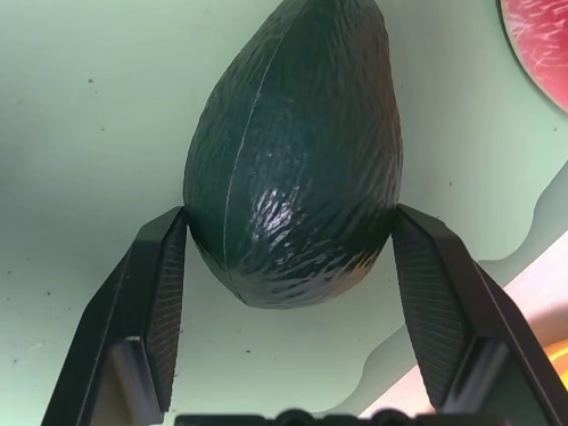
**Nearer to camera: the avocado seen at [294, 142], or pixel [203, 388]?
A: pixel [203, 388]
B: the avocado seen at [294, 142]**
B

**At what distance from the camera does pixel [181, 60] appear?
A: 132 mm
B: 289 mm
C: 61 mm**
A

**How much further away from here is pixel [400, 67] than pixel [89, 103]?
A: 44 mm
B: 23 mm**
B

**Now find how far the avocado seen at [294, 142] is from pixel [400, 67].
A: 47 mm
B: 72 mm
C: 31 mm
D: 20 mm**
B

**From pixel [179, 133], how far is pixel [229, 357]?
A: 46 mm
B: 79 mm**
B

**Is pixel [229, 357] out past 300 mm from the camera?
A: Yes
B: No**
B

